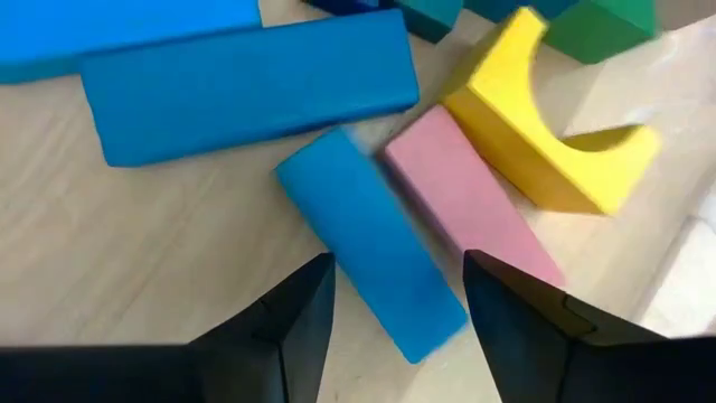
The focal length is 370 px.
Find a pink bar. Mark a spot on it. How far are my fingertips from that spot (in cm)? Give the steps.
Where the fingertips would meet: at (397, 265), depth: about 10.9 cm
Pink bar: at (439, 166), depth: about 10.9 cm
Ahead = object depth - fingertip depth = 10.9 - 10.9 = 0.0 cm
Right of the fingertips: about 1.3 cm
Down from the fingertips: about -3.0 cm
Distance = sqrt(ahead^2 + right^2 + down^2) = sqrt(0.0^2 + 1.3^2 + (-3.0)^2) = 3.3 cm
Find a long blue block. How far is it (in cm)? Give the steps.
Position in the image: (213, 93)
Edge pixels: (94, 114), (411, 57)
Size in the image = sqrt((411 - 94)^2 + (114 - 57)^2) = 322 px
Real size: about 8.6 cm
Distance = focal length * real size / size in the image = 370 * 8.6 / 322 = 9.9 cm
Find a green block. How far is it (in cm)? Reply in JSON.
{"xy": [602, 27], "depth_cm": 11.1}
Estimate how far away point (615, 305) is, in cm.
14.2
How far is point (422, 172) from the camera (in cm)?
10.8
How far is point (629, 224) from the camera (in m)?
0.14
